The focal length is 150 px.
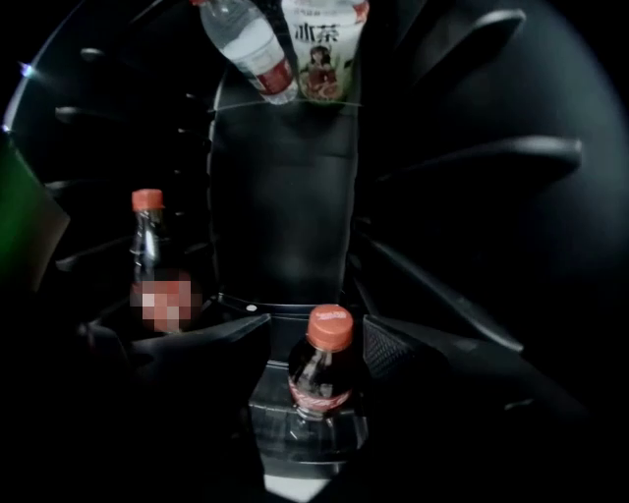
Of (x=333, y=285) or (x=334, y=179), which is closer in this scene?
(x=334, y=179)

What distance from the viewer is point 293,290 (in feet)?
1.001

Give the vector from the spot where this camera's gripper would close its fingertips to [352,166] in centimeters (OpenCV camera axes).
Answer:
(7.3, -19.3, 13.1)

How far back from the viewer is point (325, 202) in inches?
10.12

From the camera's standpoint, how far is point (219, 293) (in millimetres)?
305

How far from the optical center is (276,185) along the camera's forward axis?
0.815 feet

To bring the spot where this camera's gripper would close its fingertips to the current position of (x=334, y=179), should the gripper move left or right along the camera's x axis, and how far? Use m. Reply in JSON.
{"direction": "right", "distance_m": 0.041}

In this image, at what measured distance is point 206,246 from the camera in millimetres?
258

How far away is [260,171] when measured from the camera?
0.241 meters

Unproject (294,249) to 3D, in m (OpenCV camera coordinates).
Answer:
(-0.040, 0.006, 0.281)

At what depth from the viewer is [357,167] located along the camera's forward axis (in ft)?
0.774

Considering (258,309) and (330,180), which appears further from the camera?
(258,309)

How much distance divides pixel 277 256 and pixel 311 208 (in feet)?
0.373

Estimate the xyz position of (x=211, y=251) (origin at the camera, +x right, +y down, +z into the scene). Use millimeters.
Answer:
(-219, 11, 276)

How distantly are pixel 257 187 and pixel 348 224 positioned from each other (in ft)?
0.596

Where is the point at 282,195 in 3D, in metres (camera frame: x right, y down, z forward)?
(-0.058, -0.091, 0.253)

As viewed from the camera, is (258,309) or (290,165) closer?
(290,165)

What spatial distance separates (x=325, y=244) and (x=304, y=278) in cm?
8.5

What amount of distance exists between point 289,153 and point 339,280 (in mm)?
261

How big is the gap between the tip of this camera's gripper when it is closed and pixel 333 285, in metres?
0.203

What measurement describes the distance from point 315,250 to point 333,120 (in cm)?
24.2

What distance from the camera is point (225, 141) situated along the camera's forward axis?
0.728 feet

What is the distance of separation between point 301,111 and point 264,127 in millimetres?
71

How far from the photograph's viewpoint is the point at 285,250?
281 millimetres

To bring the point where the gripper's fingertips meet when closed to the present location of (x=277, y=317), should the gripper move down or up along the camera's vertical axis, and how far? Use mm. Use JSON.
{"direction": "down", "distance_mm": 93}
